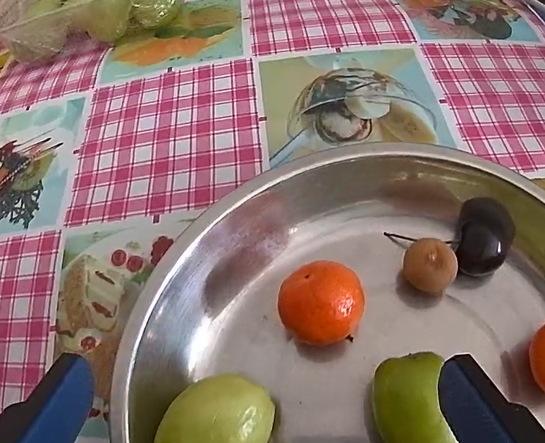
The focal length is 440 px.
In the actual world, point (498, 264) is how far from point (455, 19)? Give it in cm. 22.6
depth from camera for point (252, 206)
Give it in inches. 7.8
